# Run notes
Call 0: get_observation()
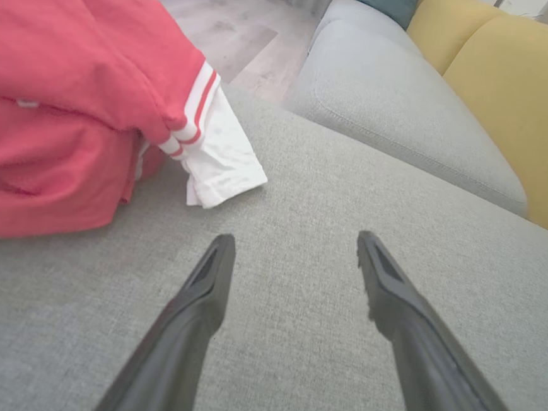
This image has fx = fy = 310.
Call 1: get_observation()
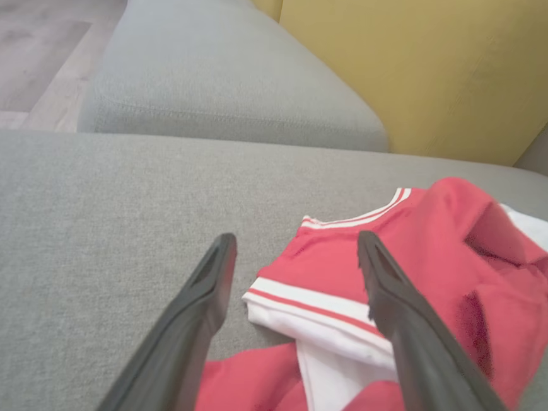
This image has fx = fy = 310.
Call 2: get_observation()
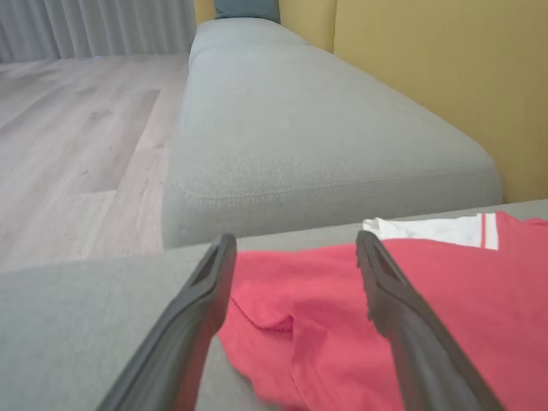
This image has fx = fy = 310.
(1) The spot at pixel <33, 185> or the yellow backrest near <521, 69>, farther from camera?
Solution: the spot at pixel <33, 185>
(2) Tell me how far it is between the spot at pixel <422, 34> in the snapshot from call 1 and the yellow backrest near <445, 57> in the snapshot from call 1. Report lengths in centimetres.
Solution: ~8.8 cm
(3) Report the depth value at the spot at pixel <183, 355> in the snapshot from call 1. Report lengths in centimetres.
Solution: ~6.8 cm
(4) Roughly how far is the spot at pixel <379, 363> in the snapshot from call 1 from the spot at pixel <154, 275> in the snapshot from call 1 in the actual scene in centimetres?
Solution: ~13.4 cm
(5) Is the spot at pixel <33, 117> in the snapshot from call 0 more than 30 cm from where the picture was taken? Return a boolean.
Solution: false
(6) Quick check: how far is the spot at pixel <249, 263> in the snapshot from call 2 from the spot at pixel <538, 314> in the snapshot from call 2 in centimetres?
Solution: ~19.1 cm
